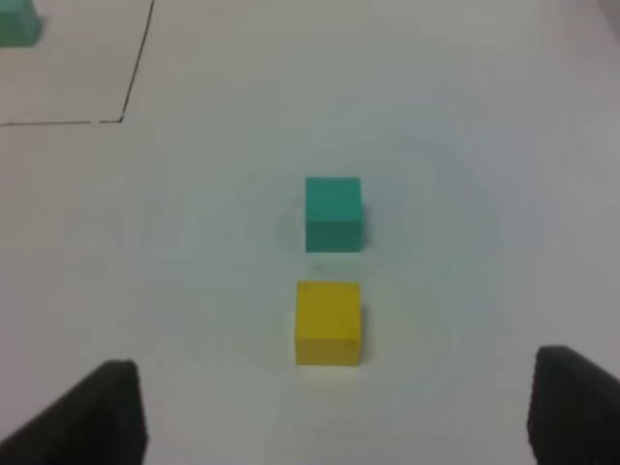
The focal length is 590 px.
Q1. Looking at this photo, what's the depth of the spot at (472, 195)? Report lengths in centimetres. Digits only.
A1. 47.4

Q2. Give me the direct distance from the yellow cube at (329, 323) to the spot at (497, 56). Report lengths in centimetres. Digits only.
A2. 36.9

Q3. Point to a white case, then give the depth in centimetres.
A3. White case not found

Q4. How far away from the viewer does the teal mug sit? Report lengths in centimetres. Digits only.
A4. No teal mug visible

